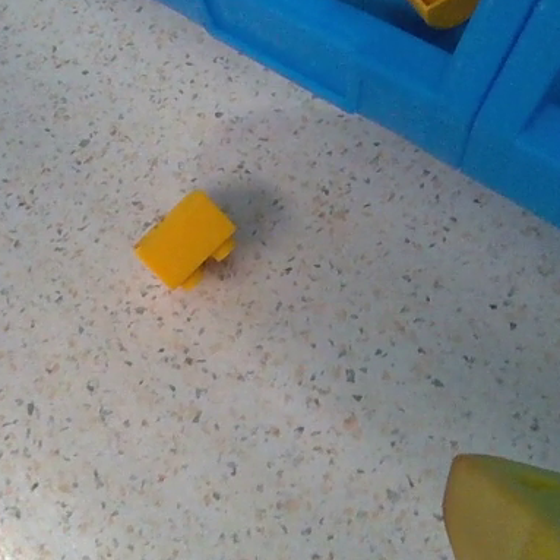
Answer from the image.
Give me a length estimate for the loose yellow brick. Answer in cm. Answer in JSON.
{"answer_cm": 3.3}

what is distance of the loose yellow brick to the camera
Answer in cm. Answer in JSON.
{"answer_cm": 20.0}

